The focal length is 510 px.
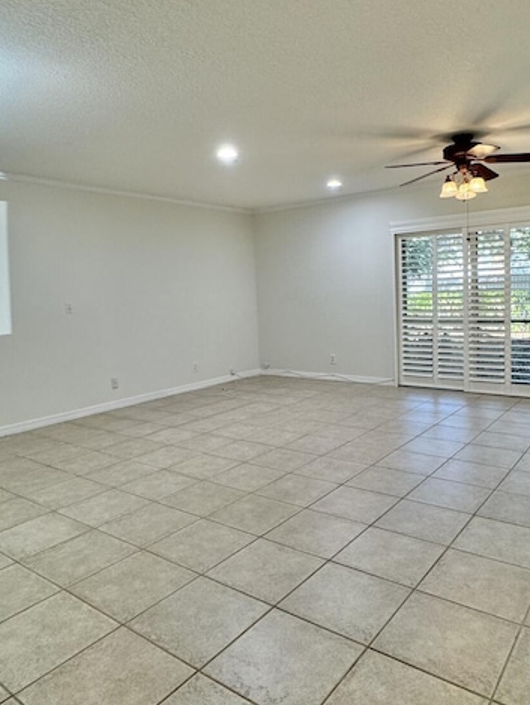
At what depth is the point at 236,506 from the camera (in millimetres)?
3220

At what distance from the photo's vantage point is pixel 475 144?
386cm

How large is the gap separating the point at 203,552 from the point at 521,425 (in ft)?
10.9

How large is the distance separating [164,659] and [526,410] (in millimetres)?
4437

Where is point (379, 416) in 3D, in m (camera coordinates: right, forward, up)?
(1.17, 5.20, -0.64)

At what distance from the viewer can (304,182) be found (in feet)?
18.9

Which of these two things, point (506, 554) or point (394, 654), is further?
point (506, 554)

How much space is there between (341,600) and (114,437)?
10.7 feet

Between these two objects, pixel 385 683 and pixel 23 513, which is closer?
pixel 385 683

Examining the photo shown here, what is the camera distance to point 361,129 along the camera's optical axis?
389cm

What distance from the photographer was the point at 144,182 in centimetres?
556

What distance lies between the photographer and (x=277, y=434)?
4783mm

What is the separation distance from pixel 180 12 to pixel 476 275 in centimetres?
458

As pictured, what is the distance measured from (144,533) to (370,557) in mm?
1255

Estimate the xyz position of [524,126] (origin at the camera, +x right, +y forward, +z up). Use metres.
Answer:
(2.07, 3.90, 1.80)

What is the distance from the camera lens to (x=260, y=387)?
7.02m

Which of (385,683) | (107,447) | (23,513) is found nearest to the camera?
(385,683)

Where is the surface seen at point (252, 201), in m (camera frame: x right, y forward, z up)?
(-0.16, 6.94, 2.09)

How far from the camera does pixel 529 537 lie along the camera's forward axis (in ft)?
8.67

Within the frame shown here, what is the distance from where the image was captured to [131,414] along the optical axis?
231 inches

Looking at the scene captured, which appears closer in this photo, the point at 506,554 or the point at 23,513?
the point at 506,554

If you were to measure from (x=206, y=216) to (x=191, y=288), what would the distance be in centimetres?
105

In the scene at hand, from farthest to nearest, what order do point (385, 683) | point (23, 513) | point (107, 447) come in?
point (107, 447)
point (23, 513)
point (385, 683)
